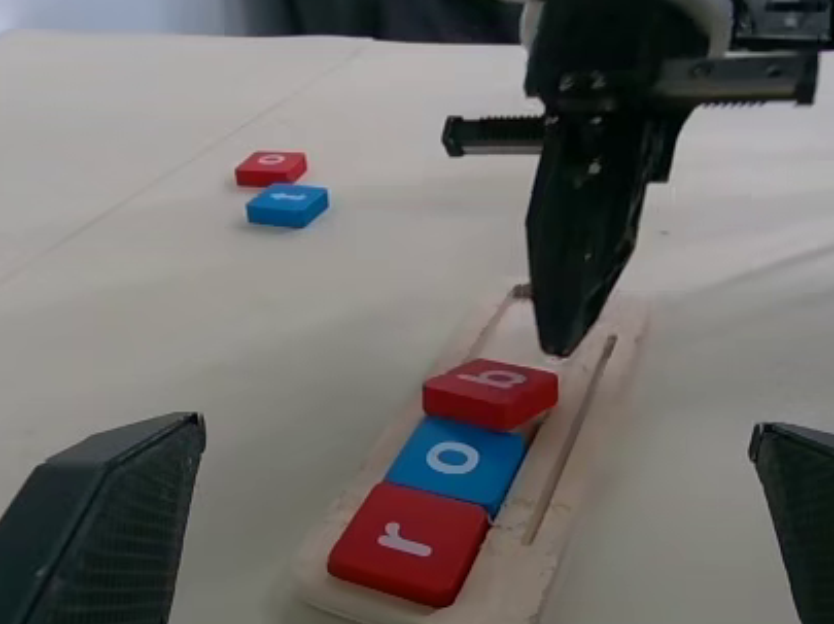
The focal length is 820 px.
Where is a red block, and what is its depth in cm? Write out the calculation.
Position in the image: (410, 544)
Edge pixels: (352, 525), (472, 561)
Size in the image = sqrt((472 - 352)**2 + (561 - 525)**2) = 125 px
Actual size ~ 3.1 cm
Distance from the camera = focal length * actual size / size in the image = 820 * 3.1 / 125 = 20.3 cm
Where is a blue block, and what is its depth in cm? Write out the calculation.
Position in the image: (456, 462)
Edge pixels: (406, 443), (514, 478)
Size in the image = sqrt((514 - 406)**2 + (478 - 443)**2) = 114 px
Actual size ~ 3.2 cm
Distance from the camera = focal length * actual size / size in the image = 820 * 3.2 / 114 = 23.0 cm
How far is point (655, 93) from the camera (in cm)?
21.9
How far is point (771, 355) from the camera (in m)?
0.271
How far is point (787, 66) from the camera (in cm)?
21.1
